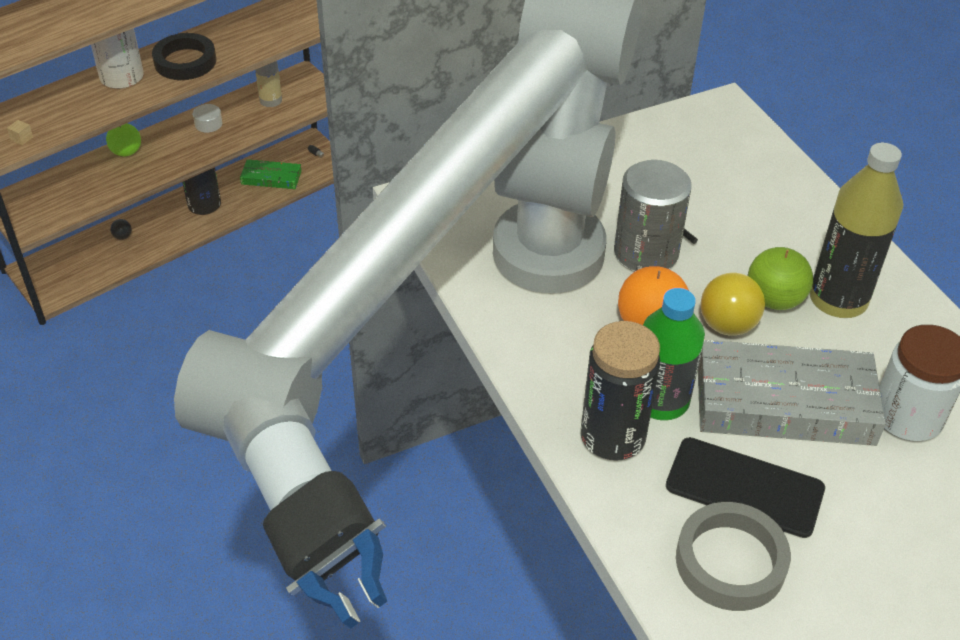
(1) Set the gripper width for the roll of tape at (x=716, y=587): how wide is it? Give it in centimeters. Number only.
Solution: 10
(2) How far away from the viewer does the roll of tape at (x=716, y=587) sit? Give it in centimeters. Number only.
Solution: 110
(3) In this picture, how far from the camera is the ball at (x=732, y=304)? Give it in centimeters. Number only.
Solution: 129
(4) what is distance of the phone at (x=746, y=484) to the camera
Give it in centimeters. Number only.
Solution: 119
